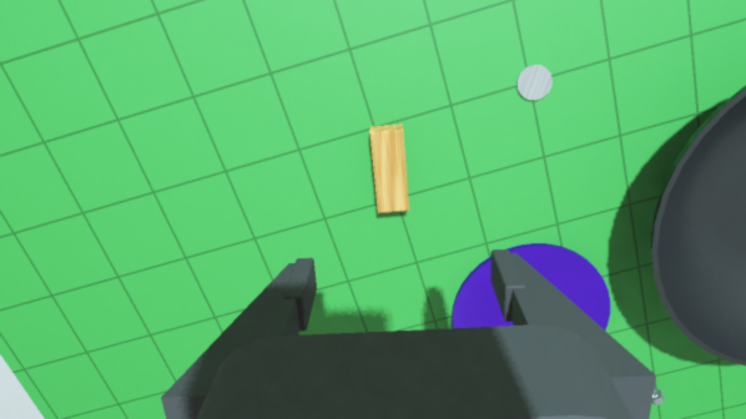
* **tool-frame move to the coin near (534,82):** 7 cm to the right, 4 cm up and 13 cm forward
* **fingers to the block forward along the gripper's pointing direction:** 11 cm
* **the spot at (475,21) left/right of gripper:** right
* **the spot at (638,41) alignment move from the gripper's centerline:** 13 cm to the right and 7 cm up
* **the spot at (344,286) side-to-side offset from the jaws:** 3 cm to the left
